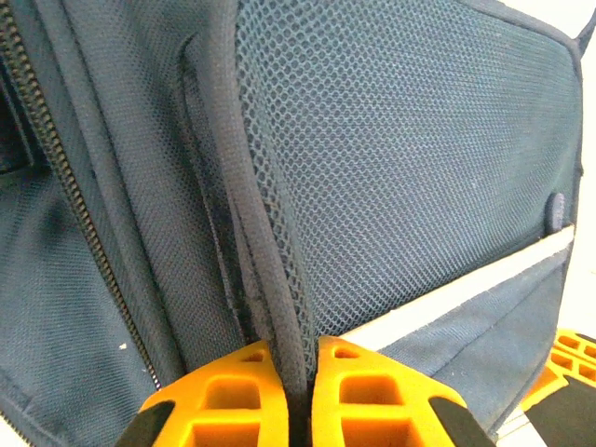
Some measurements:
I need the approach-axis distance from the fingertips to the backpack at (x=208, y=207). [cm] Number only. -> 1.4
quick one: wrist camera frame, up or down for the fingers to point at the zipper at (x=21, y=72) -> up
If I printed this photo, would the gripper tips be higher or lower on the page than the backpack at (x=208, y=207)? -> lower
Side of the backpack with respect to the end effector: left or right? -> left
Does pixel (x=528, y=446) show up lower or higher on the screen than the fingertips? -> lower
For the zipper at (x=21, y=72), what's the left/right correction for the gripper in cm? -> 6.8 left
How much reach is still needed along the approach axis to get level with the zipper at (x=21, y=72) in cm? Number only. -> 2.4
